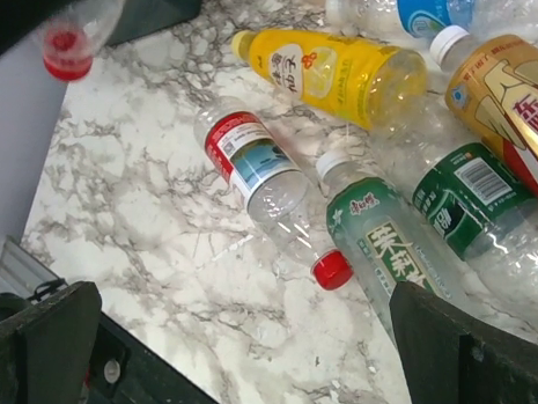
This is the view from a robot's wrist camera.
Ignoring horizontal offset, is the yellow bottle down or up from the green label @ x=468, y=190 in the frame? up
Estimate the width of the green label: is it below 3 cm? No.
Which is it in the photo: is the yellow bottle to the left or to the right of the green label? left
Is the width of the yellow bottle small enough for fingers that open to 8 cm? Yes.
